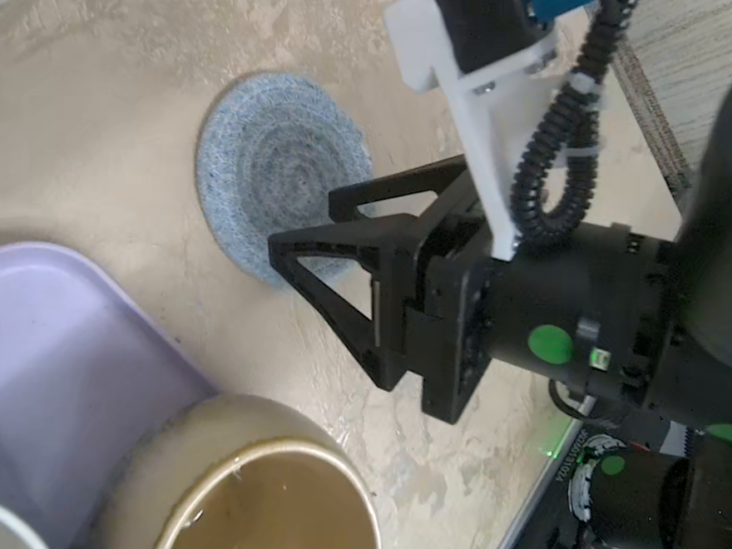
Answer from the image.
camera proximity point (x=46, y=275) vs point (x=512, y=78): Point (x=512, y=78)
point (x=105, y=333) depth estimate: 24 cm
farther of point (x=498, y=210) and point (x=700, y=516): Point (x=700, y=516)
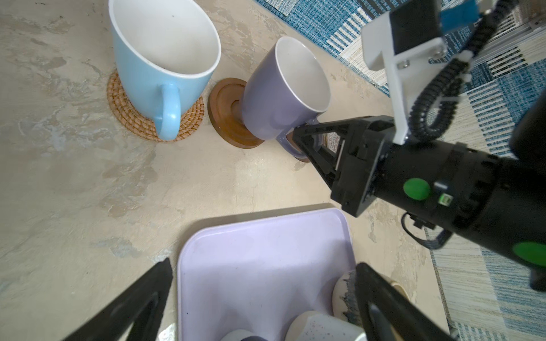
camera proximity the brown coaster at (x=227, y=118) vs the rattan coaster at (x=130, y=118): The rattan coaster
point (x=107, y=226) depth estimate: 19 cm
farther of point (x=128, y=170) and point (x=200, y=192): Point (x=200, y=192)
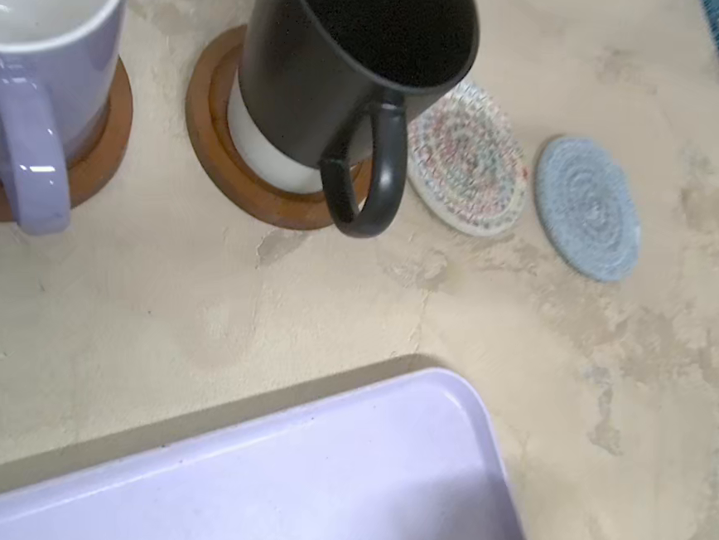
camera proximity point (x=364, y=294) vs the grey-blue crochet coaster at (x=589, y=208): Point (x=364, y=294)
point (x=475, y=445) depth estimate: 30 cm
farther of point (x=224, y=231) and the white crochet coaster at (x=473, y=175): The white crochet coaster at (x=473, y=175)
